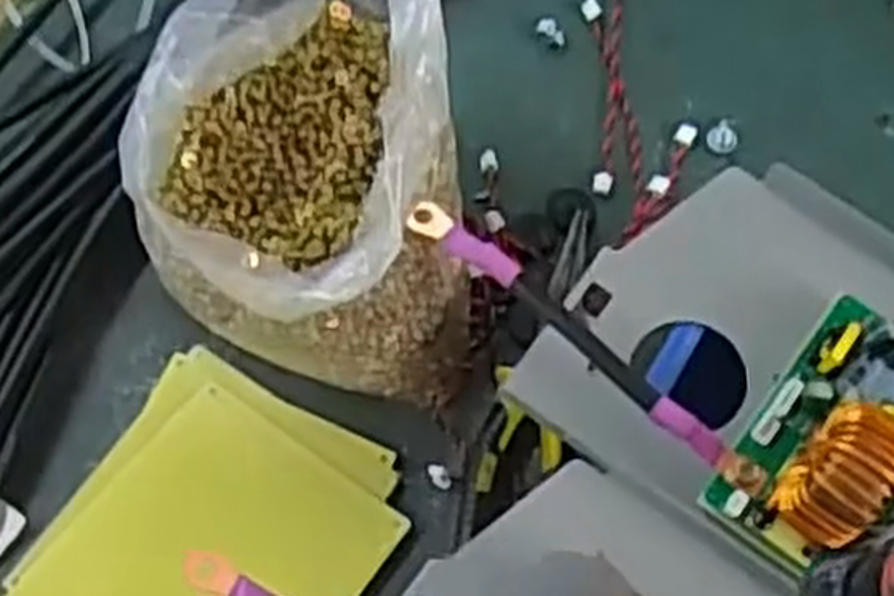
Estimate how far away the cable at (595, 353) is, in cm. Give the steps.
Opposite edges: (413, 206), (734, 458)
Physical size ≈ 17.7 cm
Size in the image = sqrt((734 - 413)^2 + (458 - 206)^2) = 408 px
Focal length ≈ 1280 px
Depth = focal length * physical size / size in the image = 1280 * 17.7 / 408 = 55.5 cm
